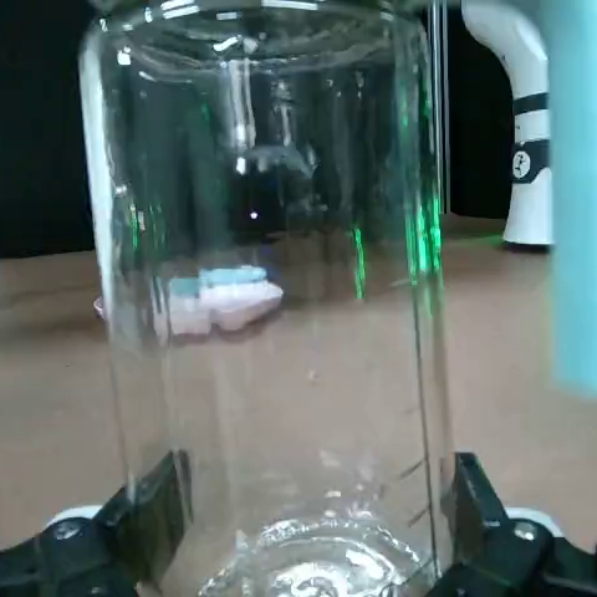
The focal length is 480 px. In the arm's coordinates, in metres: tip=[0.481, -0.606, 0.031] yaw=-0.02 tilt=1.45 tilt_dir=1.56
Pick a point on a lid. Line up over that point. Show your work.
Lid: at (580, 199)
Where the gripper would land: (327, 548)
Offset right in the picture: about 0.080 m
Offset up in the picture: about -0.003 m
Picture right, in the arm's axes = (cos(yaw), sin(yaw)) = (cos(-0.02), sin(-0.02)) = (1.000, -0.020)
Picture up, in the arm's axes = (-sin(yaw), cos(yaw)) = (0.020, 1.000)
Move = offset right * picture right + offset up * picture up = 0.080 * (1.000, -0.020) + (-0.003) * (0.020, 1.000) = (0.080, -0.005) m
Target = tip + move = (0.481, -0.606) + (0.080, -0.005) = (0.561, -0.611) m
Length of the move = sqrt(0.080^2 + (-0.005)^2) = 0.080 m
Lined up already (within 0.02 m)? 0.080 >= 0.02, so no
